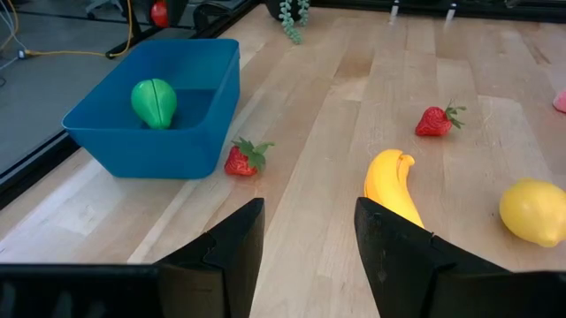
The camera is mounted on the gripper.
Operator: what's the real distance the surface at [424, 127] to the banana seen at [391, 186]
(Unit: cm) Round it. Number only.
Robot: 12
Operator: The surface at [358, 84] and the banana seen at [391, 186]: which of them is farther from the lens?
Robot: surface at [358, 84]
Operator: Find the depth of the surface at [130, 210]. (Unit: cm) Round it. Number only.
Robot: 25
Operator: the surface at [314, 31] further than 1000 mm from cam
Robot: Nope
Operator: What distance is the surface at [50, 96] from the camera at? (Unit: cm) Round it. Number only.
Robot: 200
